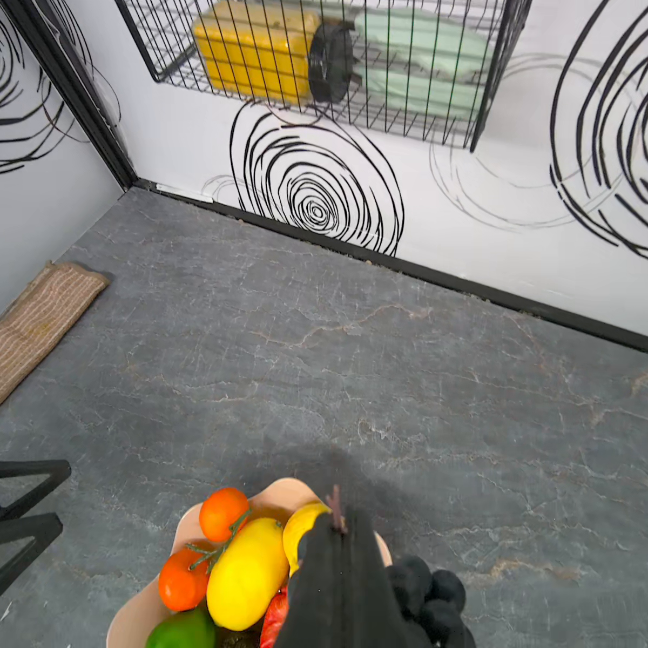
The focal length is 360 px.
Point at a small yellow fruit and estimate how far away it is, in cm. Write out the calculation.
Pixel: (248, 576)
Edges: (220, 557), (277, 591)
Span in the image = √((277 - 220)² + (591 - 557)²) = 66 px
Real span ≈ 5.5 cm
Depth = focal length × real span / span in the image = 360 × 5.5 / 66 = 30.0 cm
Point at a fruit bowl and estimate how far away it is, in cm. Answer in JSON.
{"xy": [287, 493], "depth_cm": 35.0}
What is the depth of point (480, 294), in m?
0.54
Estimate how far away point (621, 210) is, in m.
0.40
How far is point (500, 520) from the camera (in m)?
0.38
